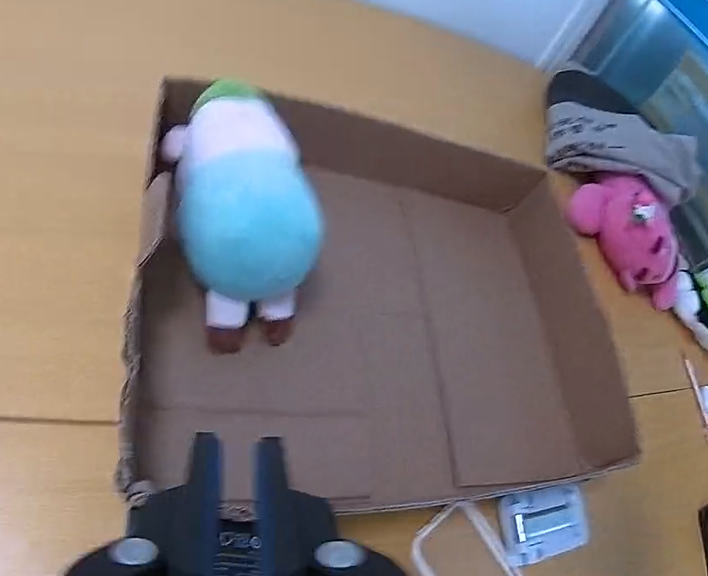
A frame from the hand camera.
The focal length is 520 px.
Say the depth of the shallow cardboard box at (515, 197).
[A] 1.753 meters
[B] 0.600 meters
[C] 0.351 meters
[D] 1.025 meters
B
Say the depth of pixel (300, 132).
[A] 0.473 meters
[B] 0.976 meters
A
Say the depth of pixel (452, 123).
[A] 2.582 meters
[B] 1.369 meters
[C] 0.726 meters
C
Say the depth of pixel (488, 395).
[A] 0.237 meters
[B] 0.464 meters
B
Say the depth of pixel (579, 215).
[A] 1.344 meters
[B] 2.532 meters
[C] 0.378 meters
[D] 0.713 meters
D
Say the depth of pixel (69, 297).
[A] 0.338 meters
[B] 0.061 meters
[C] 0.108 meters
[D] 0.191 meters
A
